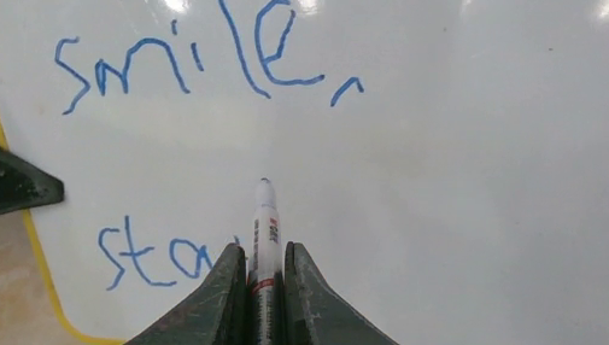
Looking at this photo, what's the depth of the white marker at (x=265, y=222)?
A: 6.4 cm
B: 10.5 cm
C: 17.2 cm
D: 3.9 cm

C

Now find how far the white marker at (x=265, y=222) is from point (x=145, y=321).
A: 12.0 cm
B: 20.7 cm

B

What is the direct line distance between point (x=515, y=335) and point (x=314, y=343)?
A: 204.7 cm
B: 24.4 cm
C: 49.6 cm
D: 100.8 cm

B

Between point (x=168, y=142) and point (x=543, y=186), what's the distance?
A: 19.5 cm
B: 28.3 cm

A

Given point (x=314, y=343) and point (x=515, y=335), return the one closer to the camera.
A: point (x=515, y=335)
B: point (x=314, y=343)

B

How far from the camera would you say point (x=414, y=337) is?
A: 10.0 cm
B: 30.0 cm
C: 17.3 cm

B

Compared with point (x=145, y=321), is point (x=543, y=186) closer to the camera?
A: Yes
B: No

A

